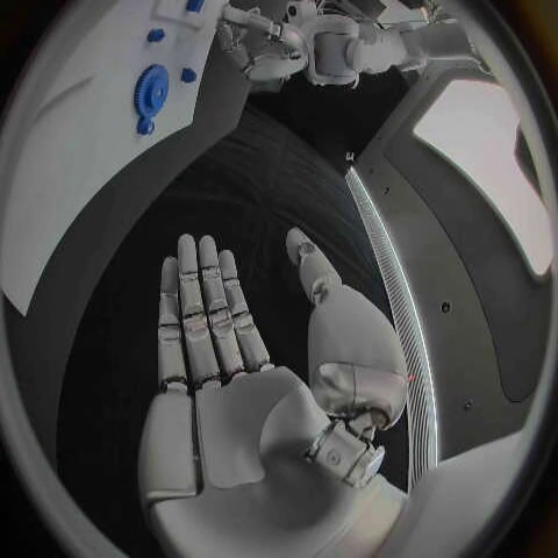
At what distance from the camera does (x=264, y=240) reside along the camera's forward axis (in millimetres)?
845

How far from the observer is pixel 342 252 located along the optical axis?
123.6cm

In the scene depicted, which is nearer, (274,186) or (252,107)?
(274,186)

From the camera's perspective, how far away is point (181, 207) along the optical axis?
675 mm

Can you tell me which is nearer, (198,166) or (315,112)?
(198,166)

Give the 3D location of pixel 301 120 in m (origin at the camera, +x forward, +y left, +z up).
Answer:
(2.108, -0.453, 2.133)

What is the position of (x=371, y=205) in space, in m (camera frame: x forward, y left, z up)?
(1.887, -1.372, 0.834)

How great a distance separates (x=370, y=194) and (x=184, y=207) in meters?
2.369

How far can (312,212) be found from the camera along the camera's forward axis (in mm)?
1262

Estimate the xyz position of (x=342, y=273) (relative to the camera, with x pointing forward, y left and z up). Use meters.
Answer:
(1.098, -0.500, 0.028)

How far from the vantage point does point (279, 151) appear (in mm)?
1559

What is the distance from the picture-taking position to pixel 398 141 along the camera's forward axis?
1455 millimetres

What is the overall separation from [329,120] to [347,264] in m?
2.189

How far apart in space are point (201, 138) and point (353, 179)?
2.789m

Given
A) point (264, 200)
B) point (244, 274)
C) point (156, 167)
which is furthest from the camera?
point (264, 200)

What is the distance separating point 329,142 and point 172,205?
2.713m

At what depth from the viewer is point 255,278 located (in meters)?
0.707

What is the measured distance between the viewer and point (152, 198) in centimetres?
26.0

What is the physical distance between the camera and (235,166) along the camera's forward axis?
1.038 meters

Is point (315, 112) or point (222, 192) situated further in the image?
point (315, 112)

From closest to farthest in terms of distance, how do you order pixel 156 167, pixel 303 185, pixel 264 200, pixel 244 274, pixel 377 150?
pixel 156 167 < pixel 244 274 < pixel 264 200 < pixel 303 185 < pixel 377 150

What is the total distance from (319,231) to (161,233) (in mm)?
1054

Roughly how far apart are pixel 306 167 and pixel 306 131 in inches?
42.92
